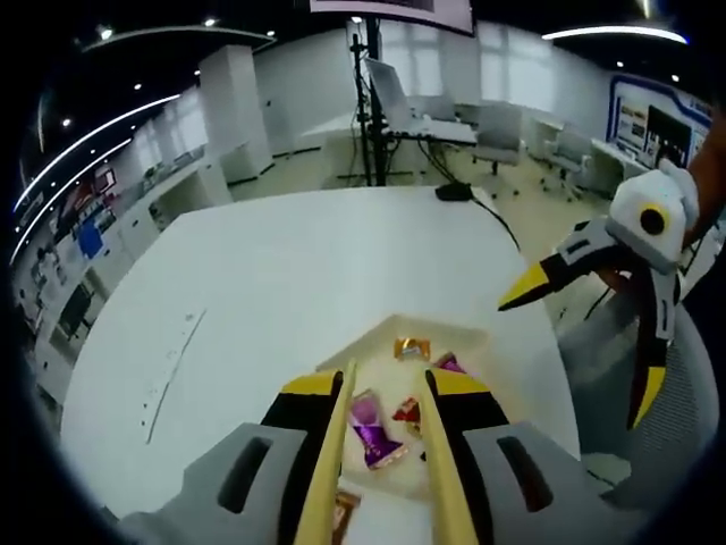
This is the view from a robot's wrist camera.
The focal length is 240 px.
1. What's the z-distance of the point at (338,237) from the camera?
~18.8 inches
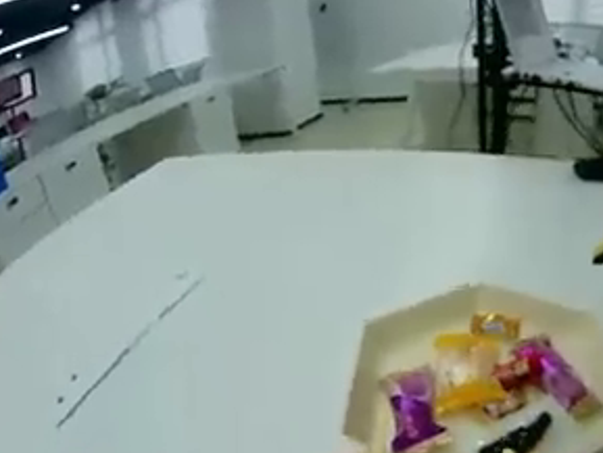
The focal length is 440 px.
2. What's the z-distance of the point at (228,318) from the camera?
~18.7 inches
